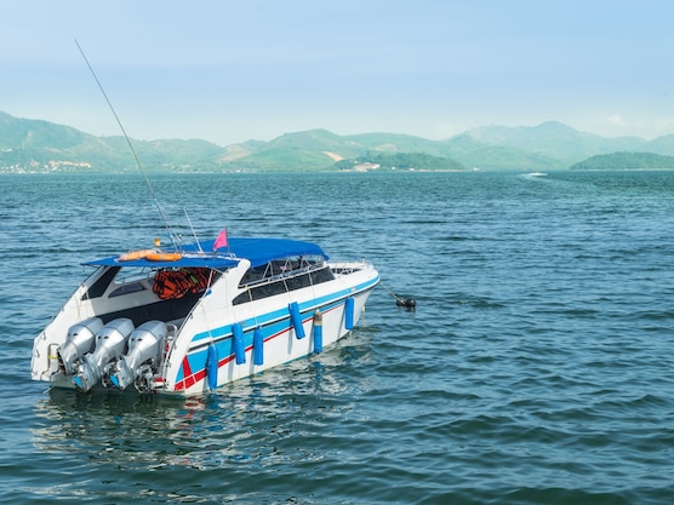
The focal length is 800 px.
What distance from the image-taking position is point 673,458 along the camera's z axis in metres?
13.8

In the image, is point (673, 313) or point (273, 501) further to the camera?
point (673, 313)

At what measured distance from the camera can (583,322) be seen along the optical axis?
78.7ft

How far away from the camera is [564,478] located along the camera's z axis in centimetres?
1303

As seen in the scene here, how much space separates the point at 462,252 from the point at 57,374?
2704 centimetres

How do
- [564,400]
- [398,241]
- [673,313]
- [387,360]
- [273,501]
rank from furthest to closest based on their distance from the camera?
1. [398,241]
2. [673,313]
3. [387,360]
4. [564,400]
5. [273,501]

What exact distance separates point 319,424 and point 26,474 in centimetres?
548

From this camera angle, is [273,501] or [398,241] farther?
[398,241]

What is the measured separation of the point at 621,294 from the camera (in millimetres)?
28091

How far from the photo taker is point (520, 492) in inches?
498

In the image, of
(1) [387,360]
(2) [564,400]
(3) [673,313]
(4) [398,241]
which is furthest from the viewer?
(4) [398,241]

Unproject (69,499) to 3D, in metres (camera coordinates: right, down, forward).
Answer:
(-4.22, 3.90, 12.76)

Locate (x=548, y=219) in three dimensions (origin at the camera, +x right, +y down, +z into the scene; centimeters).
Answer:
(1617, -250, 6101)

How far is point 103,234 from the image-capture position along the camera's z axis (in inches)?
2081

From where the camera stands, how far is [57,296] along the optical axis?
2936 centimetres

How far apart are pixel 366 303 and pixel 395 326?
3.50 metres

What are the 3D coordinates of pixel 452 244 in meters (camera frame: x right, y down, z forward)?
(6.51, -0.48, 45.03)

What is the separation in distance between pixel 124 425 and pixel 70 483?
2.65m

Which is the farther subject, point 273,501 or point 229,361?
point 229,361

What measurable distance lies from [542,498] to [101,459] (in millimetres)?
7632

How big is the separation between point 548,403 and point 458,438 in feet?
8.93

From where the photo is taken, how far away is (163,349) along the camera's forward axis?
1705cm

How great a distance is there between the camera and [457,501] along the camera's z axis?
12502 mm
